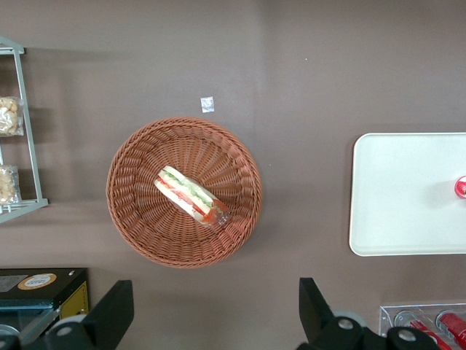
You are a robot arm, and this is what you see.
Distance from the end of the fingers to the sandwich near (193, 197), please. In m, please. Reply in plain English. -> The separation between the fingertips and the sandwich near (193, 197) measures 0.336 m.
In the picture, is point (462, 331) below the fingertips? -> Yes.
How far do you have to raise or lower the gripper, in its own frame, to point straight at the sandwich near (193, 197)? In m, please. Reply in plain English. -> The TCP, moving up or down in the gripper frame to center on the sandwich near (193, 197), needs to go 0.034 m down.
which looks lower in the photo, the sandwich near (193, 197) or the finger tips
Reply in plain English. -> The finger tips are lower in the photo.
